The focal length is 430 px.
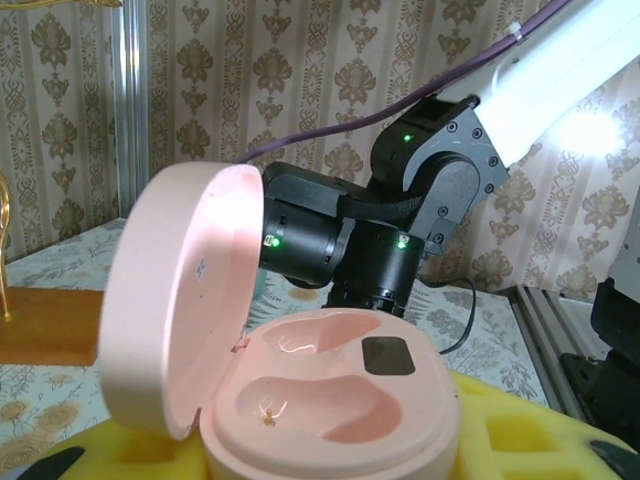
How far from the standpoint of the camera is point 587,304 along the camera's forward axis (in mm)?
693

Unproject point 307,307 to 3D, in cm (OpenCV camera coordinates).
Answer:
(-1.7, 9.1, 58.5)

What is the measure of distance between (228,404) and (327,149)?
2.290ft

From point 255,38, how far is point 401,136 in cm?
52.6

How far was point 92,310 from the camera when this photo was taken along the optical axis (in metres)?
0.48

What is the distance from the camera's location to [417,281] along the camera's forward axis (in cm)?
69.8

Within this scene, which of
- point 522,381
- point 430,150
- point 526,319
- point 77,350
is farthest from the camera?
point 526,319

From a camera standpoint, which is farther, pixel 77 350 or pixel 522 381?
pixel 522 381

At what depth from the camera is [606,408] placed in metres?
0.42

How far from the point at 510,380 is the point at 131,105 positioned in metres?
0.74

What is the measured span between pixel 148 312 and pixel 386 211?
0.745ft

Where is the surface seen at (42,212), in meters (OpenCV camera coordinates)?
(-0.424, -0.042, 0.658)

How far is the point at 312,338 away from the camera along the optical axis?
8.4cm

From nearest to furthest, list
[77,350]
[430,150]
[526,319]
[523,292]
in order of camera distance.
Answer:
1. [430,150]
2. [77,350]
3. [526,319]
4. [523,292]

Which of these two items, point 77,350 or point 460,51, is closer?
point 77,350

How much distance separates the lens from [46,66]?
61.8 cm

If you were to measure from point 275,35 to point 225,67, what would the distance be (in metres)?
0.10

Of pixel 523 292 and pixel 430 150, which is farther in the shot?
pixel 523 292

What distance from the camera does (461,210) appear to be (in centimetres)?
26.3

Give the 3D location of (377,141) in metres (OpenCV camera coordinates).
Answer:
(0.041, -0.070, 0.305)

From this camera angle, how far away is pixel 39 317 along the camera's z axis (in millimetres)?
463

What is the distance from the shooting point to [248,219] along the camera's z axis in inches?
3.66

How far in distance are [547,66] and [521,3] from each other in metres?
0.45
